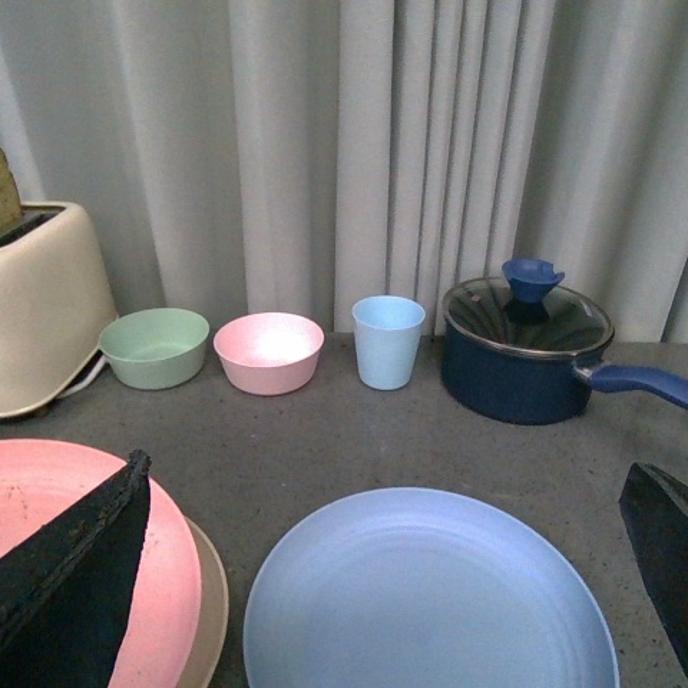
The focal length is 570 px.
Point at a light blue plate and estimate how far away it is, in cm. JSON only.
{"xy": [402, 586], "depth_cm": 39.9}
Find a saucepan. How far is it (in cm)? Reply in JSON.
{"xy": [526, 340], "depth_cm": 53.7}
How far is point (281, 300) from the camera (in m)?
0.708
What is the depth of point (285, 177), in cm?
62.3
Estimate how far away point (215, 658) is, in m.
0.331
